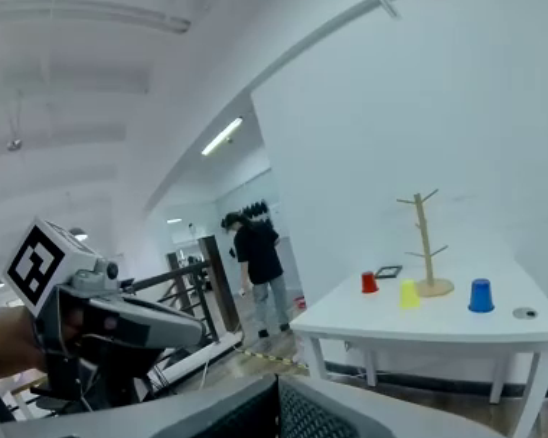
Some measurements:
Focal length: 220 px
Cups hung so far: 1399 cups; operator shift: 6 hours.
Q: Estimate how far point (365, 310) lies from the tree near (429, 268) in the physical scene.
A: A straight line from the tree near (429, 268) to point (365, 310) would be 0.28 m long.
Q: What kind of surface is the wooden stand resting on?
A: The wooden stand is resting on a white table.
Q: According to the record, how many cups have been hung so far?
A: The record states that 1399 cups have been hung so far.
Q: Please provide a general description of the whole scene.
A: The photo shows an indoor room with white walls, where a white table on the right holds a branched wooden stand and red, yellow and blue cups. On the left, a hand is near a gripper-like device bearing a black-and-white square pattern. A person in a dark top and light trousers stands in the background.
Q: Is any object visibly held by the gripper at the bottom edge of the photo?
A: No, no object is visibly held by the gripper at the bottom edge.
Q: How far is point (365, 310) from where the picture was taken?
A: The distance between the camera and point (365, 310) comes out to 0.66 m.
